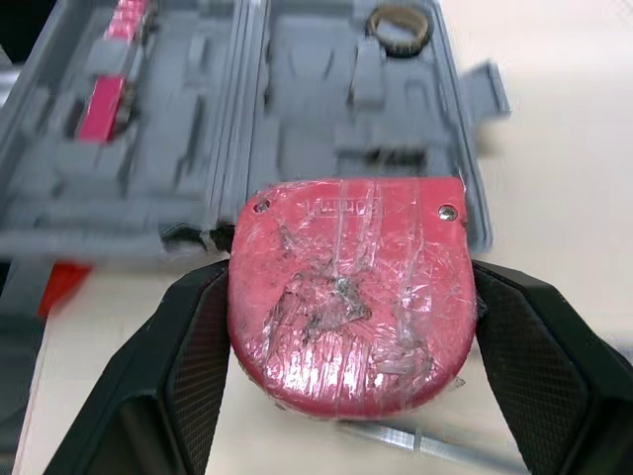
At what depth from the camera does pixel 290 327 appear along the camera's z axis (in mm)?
84

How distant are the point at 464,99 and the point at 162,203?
17.1 centimetres

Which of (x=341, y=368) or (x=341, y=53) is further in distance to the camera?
(x=341, y=53)

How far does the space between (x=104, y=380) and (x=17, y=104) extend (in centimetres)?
21.7

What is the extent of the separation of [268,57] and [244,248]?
0.189 meters

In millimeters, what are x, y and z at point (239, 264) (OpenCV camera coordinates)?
(-18, 5, 92)

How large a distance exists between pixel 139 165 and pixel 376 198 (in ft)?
0.502

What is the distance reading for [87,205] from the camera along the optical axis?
191mm

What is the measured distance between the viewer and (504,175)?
0.210 metres

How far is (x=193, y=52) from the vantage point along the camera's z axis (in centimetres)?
24.4

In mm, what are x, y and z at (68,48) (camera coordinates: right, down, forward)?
(-153, -120, 239)

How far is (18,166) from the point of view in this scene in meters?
0.203

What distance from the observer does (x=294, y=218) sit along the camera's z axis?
97 mm

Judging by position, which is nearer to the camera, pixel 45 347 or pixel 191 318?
pixel 191 318

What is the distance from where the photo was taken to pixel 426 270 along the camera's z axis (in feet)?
0.288

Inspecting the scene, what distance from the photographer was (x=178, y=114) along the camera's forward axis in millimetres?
219

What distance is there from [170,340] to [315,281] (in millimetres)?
34

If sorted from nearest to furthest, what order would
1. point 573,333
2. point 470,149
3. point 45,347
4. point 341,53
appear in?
point 573,333 → point 45,347 → point 470,149 → point 341,53

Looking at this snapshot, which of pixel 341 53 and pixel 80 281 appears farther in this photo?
pixel 341 53

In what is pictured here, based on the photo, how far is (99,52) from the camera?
0.768 feet

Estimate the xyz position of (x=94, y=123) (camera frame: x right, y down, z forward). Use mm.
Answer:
(-118, -64, 206)

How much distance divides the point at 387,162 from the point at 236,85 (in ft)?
0.329

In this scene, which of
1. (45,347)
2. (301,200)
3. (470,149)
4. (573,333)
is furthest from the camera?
(470,149)
